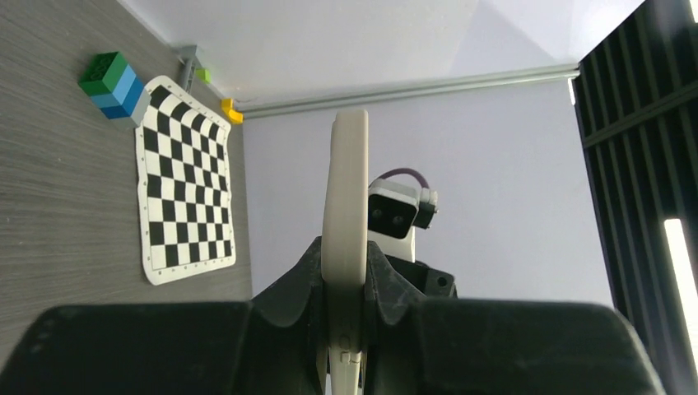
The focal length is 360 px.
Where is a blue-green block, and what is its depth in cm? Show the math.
Pixel: (112, 99)
Edges: (98, 107), (135, 75)
Size in the image = sqrt((135 - 98)**2 + (107 - 75)**2) = 49 px
True size ~ 6.6 cm
Distance from the camera = focal length * true size / size in the image = 360 * 6.6 / 49 = 48.5 cm
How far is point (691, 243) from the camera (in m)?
1.93
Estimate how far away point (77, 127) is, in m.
0.42
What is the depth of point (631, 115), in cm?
221.5
